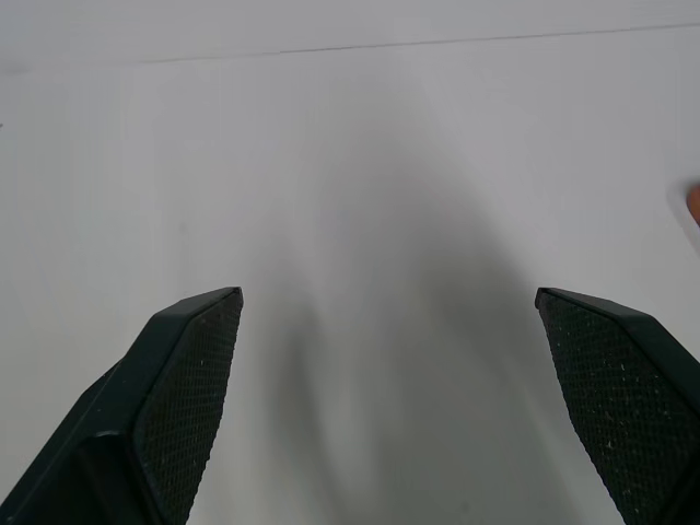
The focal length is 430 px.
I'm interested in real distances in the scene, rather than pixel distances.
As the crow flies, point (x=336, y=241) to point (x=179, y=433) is 118 mm.
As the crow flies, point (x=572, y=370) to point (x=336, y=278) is 97 mm.
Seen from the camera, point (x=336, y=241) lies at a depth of 177 mm.
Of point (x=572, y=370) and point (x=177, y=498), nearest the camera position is point (x=177, y=498).
